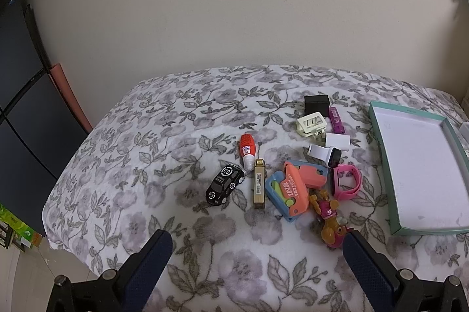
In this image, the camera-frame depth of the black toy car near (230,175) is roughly 31 cm.
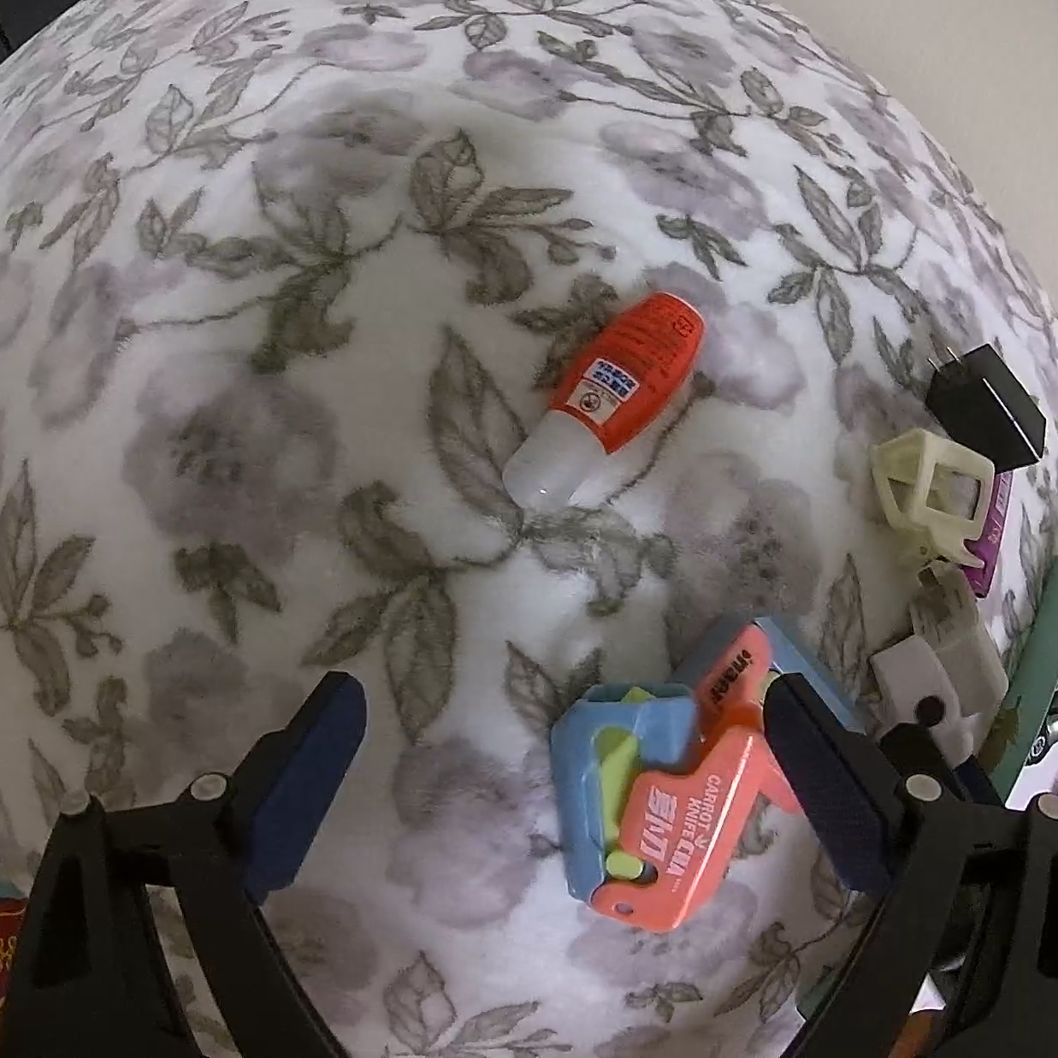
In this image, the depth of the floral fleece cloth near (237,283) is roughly 13 cm.
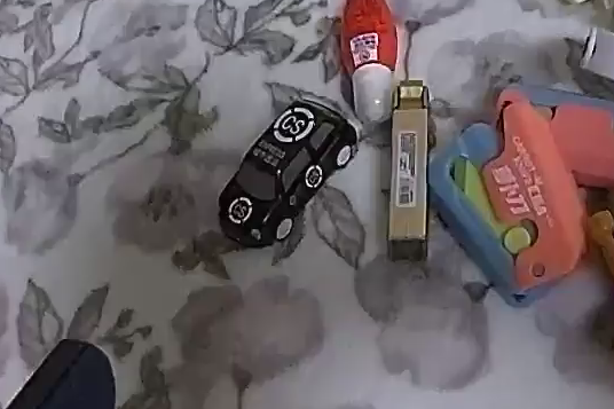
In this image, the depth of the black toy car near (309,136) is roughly 30 cm.
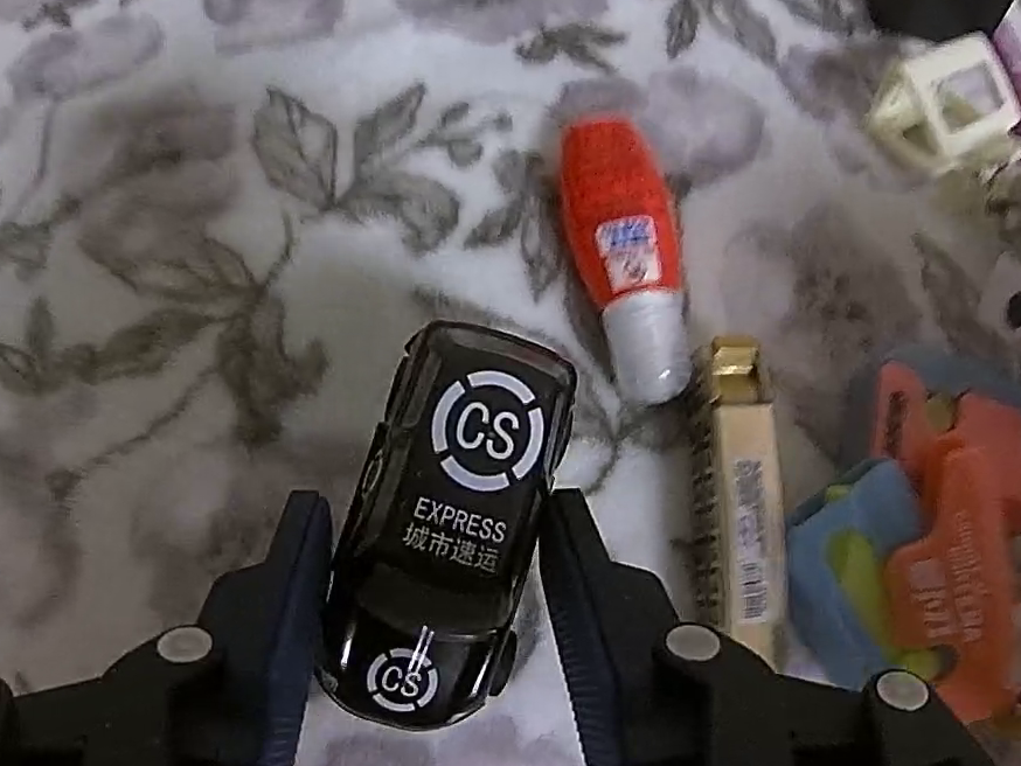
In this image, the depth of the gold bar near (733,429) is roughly 15 cm.
